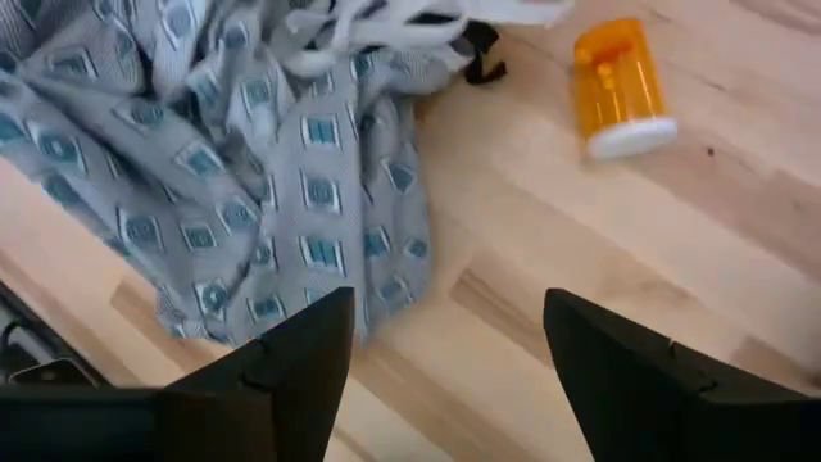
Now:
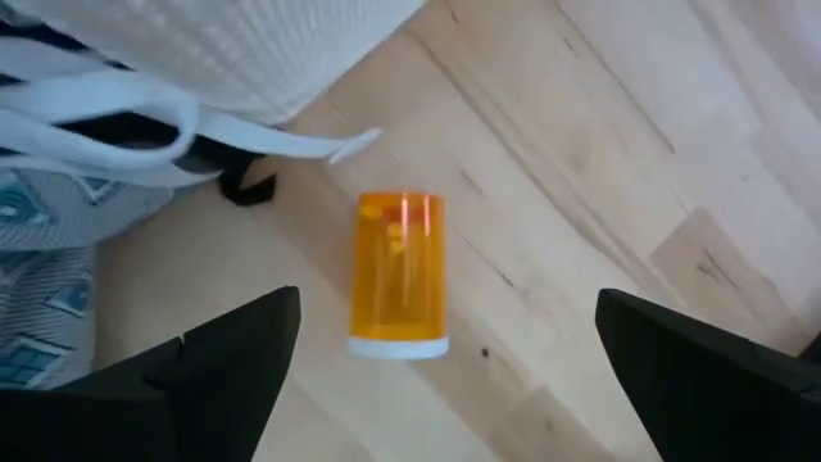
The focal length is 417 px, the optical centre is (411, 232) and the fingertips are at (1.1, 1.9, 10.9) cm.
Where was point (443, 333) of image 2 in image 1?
[669, 118]
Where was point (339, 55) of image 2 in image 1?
out of view
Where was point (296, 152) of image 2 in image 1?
[525, 20]
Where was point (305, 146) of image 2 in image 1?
[531, 13]
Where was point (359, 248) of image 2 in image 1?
[579, 89]
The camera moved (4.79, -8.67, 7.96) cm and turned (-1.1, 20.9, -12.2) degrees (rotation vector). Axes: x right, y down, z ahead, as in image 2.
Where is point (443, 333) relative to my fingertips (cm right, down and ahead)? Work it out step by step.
Same point in image 1: (669, 118)
Lens distortion: small
Corrected for the turn = (669, 118) rotated by (1.1, -20.9, 12.2) degrees = (508, 161)
Shift in y = 161 - 333 = -172 px
Pixels from centre = 161 - 232 = -71 px
Depth = (focal length × move down - pixels from centre × move ahead) / shift = (417 × (-8.67) - (-71) × 7.96) / (-172) = (-3615.39 - (-565.16)) / (-172) = -3050.23 / (-172) = 17.7 cm
Right of the camera = (x - centre x) × depth / focal length = (443 - 411) × 17.7 / 417 = 1.4 cm
Down from the camera = (y - centre y) × depth / focal length = (333 - 232) × 17.7 / 417 = 4.3 cm
From the fingertips = (right, down, depth) - fingertips = (1.4, 4.3, 17.7) - (1.1, 1.9, 10.9) = (0.3, 2.4, 6.8) cm
Is that point where the fingertips would close? no
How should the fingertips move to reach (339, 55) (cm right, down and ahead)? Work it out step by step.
Same point in image 1: out of view, so can't triangulate
Depth ≈ 17.9 cm
Right of the camera = (x - centre x) × depth / focal length = (339 - 411) × 17.9 / 417 = -3.1 cm
Down from the camera = (y - centre y) × depth / focal length = (55 - 232) × 17.9 / 417 = -7.6 cm
From the fingertips = (right, down, depth) - fingertips = (-3.1, -7.6, 17.9) - (1.1, 1.9, 10.9) = (-4.2, -9.5, 7.0) cm
Is that point where the fingertips would close? no
